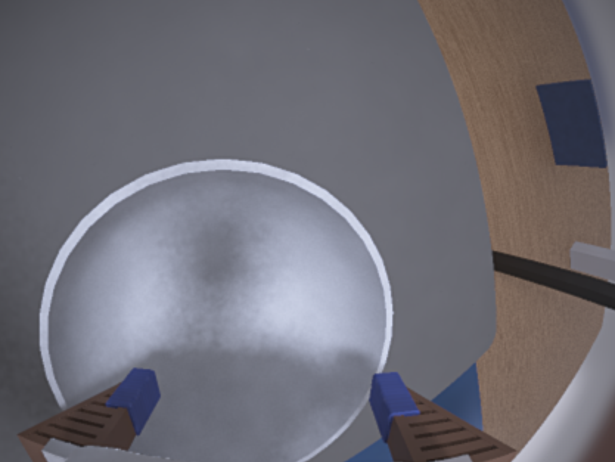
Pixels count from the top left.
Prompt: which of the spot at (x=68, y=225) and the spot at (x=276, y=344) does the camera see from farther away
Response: The farther one is the spot at (x=276, y=344).

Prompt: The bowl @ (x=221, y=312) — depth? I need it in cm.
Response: About 13.5 centimeters.

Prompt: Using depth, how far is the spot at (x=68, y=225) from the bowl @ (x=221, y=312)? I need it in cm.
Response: My estimate is 8.2 centimeters.

